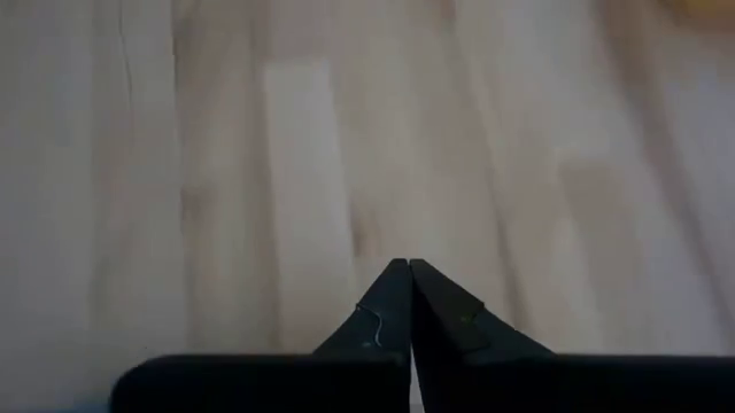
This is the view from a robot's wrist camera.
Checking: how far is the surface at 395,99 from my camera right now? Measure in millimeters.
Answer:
231 millimeters.
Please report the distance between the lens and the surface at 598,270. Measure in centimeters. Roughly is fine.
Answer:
22 centimeters.
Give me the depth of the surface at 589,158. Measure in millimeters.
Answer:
237 millimeters.
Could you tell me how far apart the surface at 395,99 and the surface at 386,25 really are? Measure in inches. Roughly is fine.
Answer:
2 inches.
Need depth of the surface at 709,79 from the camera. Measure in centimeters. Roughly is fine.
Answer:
26 centimeters.
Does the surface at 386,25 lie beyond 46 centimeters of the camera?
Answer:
No.
